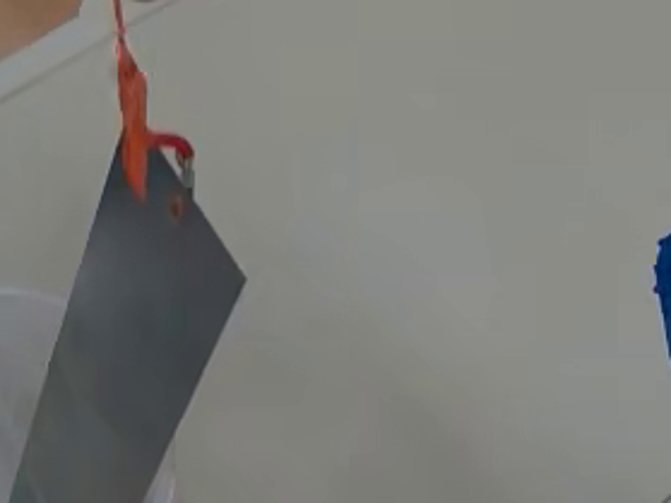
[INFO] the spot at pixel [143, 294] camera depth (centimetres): 17.4
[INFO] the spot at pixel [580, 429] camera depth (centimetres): 26.9
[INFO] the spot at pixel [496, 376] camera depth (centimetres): 27.9
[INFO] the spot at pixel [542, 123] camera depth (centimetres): 32.3
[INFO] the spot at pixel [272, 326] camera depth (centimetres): 29.5
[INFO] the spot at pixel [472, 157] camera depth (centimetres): 32.0
